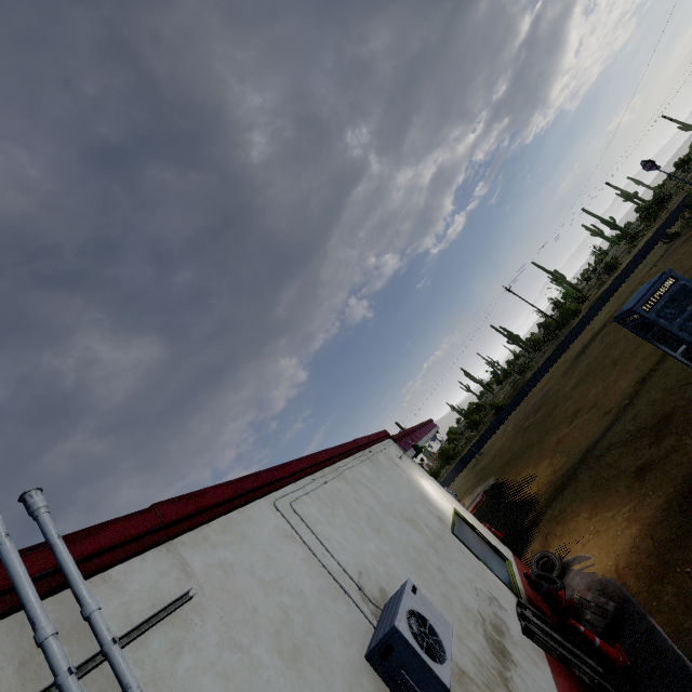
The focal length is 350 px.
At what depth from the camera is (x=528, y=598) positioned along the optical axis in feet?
21.7

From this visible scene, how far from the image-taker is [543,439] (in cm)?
1688

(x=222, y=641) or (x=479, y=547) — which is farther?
(x=479, y=547)

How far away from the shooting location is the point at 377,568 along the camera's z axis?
4.00 meters

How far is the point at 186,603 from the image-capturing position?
2193mm

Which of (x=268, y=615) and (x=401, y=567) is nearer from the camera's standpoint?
(x=268, y=615)

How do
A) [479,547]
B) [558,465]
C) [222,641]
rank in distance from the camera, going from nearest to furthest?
[222,641]
[479,547]
[558,465]

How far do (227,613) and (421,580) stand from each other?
301 centimetres

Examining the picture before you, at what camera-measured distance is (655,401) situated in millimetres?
9898

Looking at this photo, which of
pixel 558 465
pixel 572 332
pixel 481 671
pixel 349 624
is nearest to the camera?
pixel 349 624

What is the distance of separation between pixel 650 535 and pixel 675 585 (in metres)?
1.23

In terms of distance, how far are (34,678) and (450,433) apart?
65327 millimetres

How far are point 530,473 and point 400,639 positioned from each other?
14837mm

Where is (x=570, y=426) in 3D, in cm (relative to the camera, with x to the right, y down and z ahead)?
(963, 346, 1484)

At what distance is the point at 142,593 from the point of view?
207 centimetres

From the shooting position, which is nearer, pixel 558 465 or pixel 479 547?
pixel 479 547

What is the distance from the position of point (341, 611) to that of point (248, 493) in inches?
52.3

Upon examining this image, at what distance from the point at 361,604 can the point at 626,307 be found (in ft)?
24.8

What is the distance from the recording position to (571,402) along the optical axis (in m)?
17.2

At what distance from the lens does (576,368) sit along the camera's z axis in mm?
21031

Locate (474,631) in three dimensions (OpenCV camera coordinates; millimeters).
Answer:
(1581, 3529, 4270)

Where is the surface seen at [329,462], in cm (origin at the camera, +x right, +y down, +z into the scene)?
(-26, 182, 543)

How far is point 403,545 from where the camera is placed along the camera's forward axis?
492cm
